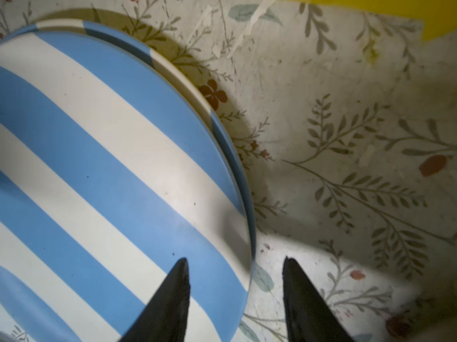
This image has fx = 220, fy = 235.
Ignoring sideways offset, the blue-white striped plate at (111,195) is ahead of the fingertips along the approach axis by 1.5 inches.
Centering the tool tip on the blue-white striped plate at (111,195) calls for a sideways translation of 2.7 inches left.
